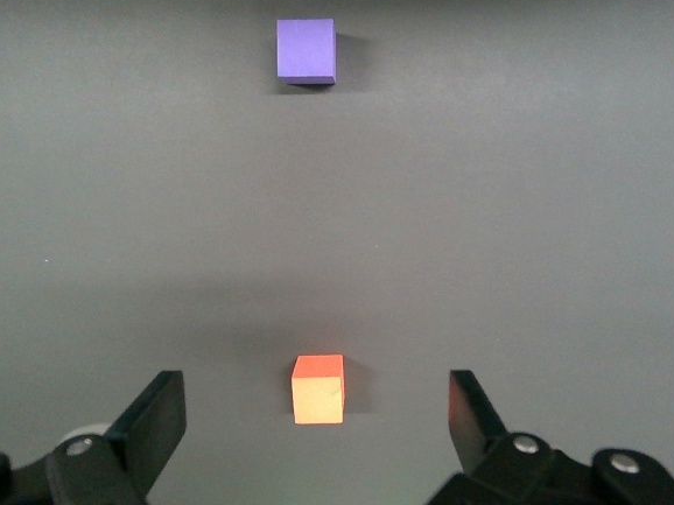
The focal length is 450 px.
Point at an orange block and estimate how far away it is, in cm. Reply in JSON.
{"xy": [317, 381], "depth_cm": 55.3}
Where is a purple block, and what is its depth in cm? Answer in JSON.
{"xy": [304, 39], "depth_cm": 48.8}
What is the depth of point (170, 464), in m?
0.649
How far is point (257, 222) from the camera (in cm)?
58.5
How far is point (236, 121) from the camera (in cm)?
56.6
